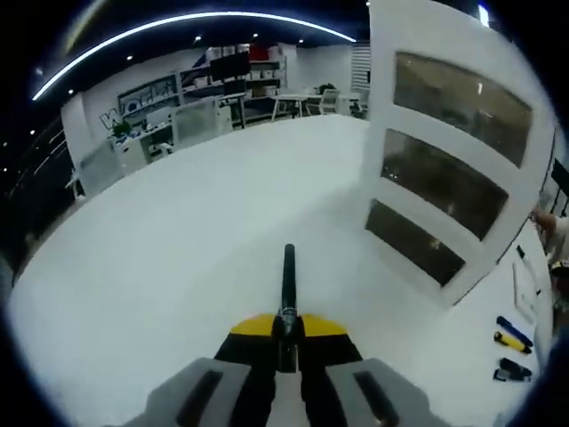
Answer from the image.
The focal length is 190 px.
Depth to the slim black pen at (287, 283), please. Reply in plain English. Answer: The slim black pen at (287, 283) is at a depth of 14.9 centimeters.
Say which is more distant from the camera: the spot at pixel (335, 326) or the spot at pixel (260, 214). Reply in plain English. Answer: Given the spot at pixel (335, 326) and the spot at pixel (260, 214), the farther one from the lens is the spot at pixel (260, 214).
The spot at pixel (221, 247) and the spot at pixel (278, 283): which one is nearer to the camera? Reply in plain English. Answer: Of the spot at pixel (221, 247) and the spot at pixel (278, 283), the lower depth value goes to the spot at pixel (278, 283).
